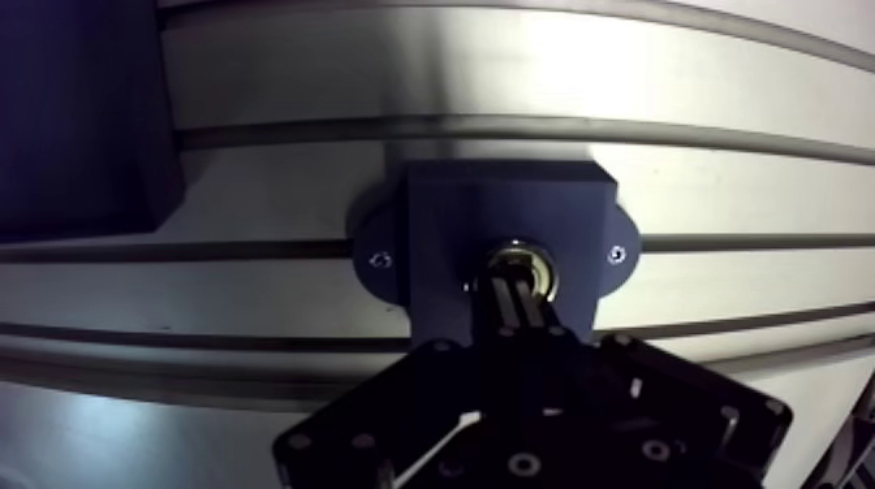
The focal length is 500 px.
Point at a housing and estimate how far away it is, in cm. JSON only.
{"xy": [444, 234], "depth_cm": 17.4}
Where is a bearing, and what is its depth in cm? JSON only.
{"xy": [538, 260], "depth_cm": 17.5}
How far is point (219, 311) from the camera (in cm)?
21.8
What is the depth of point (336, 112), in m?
0.178
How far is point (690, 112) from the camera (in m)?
0.177
